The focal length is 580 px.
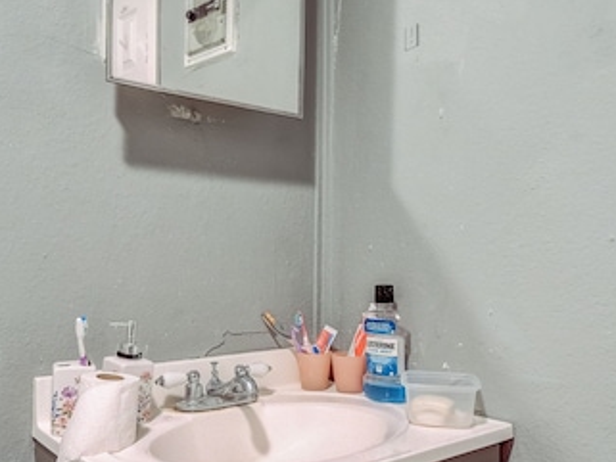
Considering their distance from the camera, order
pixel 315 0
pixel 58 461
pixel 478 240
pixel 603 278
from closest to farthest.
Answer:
pixel 58 461 → pixel 603 278 → pixel 478 240 → pixel 315 0

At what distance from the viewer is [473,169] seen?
977 mm

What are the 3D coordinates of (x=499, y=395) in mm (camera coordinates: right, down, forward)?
(301, 263, 922)

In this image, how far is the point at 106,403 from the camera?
700 millimetres

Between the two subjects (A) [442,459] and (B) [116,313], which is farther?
(B) [116,313]

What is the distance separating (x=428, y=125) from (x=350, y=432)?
54cm

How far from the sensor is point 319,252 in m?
1.23

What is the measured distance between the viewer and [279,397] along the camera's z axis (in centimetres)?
101

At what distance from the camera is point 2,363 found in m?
0.83

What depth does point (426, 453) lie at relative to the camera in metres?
0.76

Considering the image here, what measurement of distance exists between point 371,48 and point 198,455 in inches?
31.8

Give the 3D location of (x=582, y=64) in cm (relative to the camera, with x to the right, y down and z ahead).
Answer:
(38, -23, 86)

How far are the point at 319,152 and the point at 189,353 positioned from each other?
0.50m

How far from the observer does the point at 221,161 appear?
1.09m

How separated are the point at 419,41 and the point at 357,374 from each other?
606mm

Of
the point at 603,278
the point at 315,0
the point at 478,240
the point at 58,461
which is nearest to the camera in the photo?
the point at 58,461

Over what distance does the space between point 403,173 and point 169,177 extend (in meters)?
0.42

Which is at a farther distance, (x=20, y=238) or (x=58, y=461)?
(x=20, y=238)

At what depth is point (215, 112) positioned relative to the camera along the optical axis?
1082 millimetres

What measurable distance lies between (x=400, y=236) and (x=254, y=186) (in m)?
0.29

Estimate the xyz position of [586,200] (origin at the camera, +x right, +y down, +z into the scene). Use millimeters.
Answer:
(382, -39, 841)

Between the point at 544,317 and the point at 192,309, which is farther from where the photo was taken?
the point at 192,309

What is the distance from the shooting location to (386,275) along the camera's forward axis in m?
1.11
